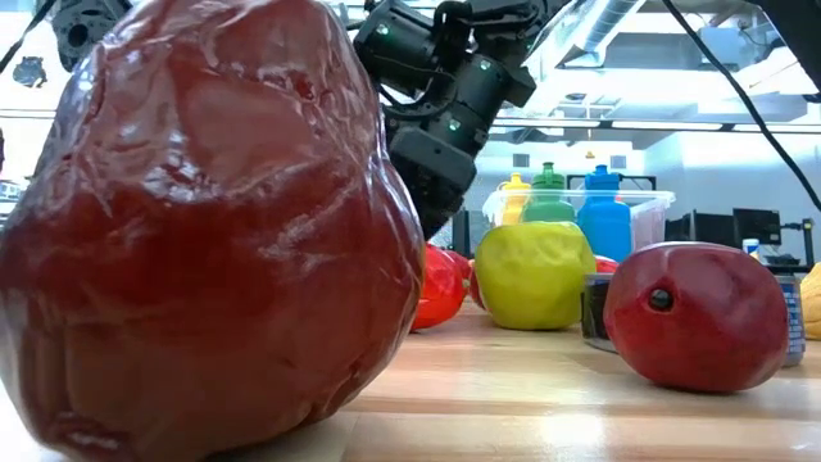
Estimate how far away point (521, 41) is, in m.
0.34
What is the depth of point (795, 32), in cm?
38.3
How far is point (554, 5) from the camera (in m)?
0.34
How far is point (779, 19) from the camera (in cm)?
39.0
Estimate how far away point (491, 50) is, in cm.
36.5
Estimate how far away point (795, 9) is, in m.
0.37
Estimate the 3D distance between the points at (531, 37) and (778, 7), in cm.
24.7
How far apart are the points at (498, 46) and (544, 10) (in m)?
0.04
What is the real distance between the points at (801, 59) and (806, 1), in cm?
5.2
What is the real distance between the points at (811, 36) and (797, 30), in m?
0.01
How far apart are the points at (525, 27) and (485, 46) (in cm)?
3.9
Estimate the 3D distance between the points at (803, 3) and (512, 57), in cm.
25.9
